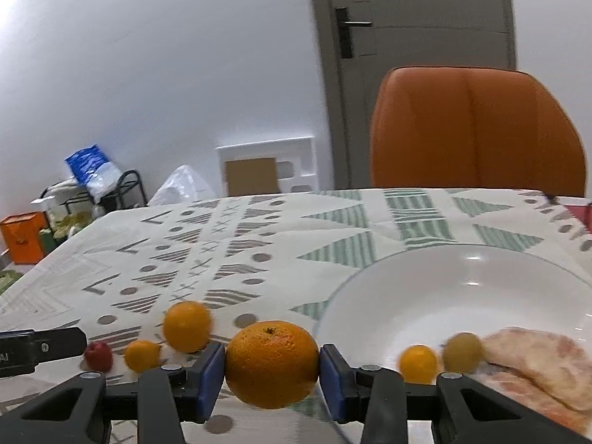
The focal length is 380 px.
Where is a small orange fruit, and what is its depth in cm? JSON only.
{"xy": [273, 359], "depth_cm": 12.4}
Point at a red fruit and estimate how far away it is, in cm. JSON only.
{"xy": [97, 354], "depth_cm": 25.5}
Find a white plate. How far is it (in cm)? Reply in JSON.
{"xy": [426, 295], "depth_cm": 25.6}
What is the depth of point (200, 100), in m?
1.630
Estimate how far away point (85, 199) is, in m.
1.895
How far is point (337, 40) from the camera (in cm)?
137.8
